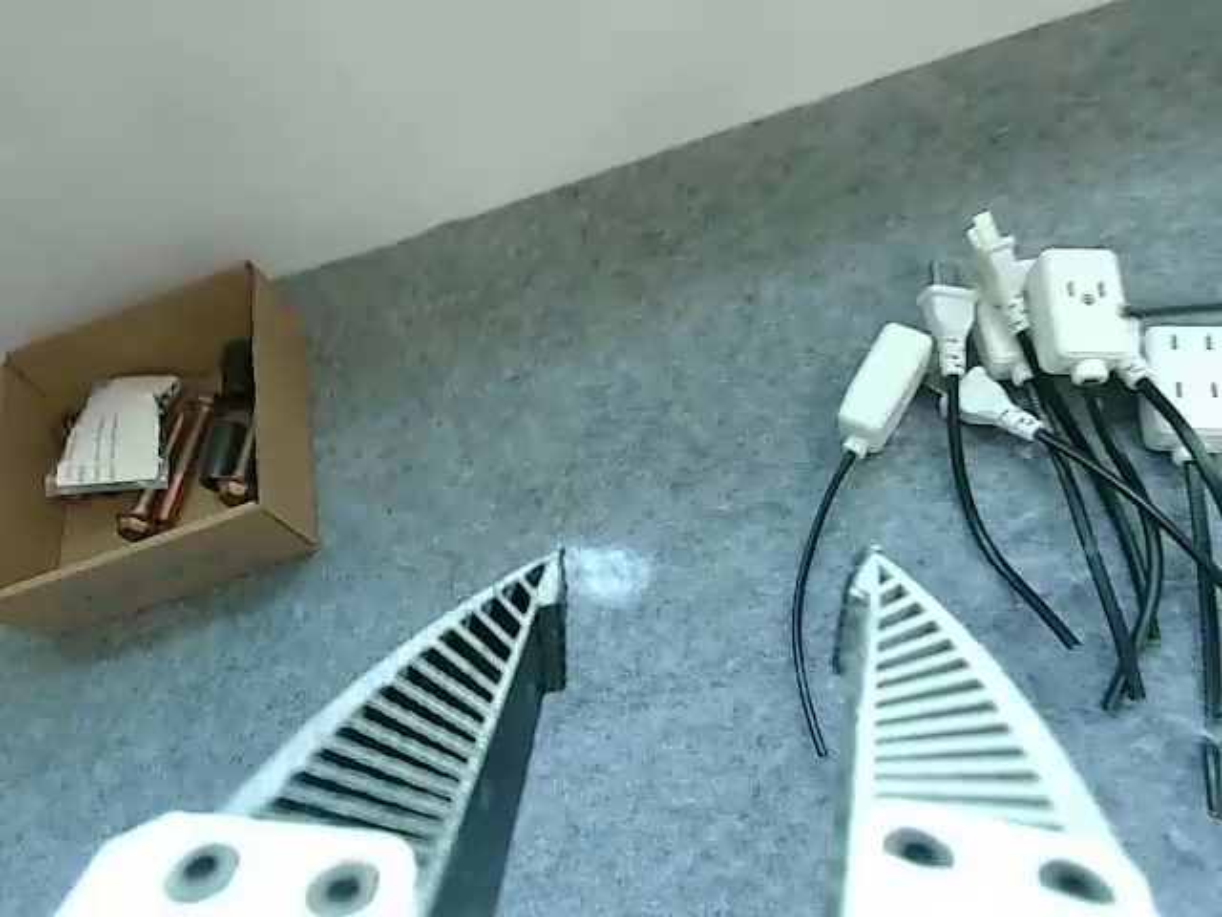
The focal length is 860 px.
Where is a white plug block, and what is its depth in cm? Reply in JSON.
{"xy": [883, 392], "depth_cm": 37.7}
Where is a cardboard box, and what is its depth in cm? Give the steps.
Pixel: (153, 478)
Edge pixels: (97, 321), (190, 594)
Apparent span = sqrt((190 - 97)^2 + (594 - 321)^2) = 288 px
Real span ≈ 16.7 cm
Depth = focal length * real span / apparent span = 860 * 16.7 / 288 = 49.9 cm
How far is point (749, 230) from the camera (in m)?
0.483
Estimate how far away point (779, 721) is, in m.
0.350
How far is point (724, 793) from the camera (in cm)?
34.3
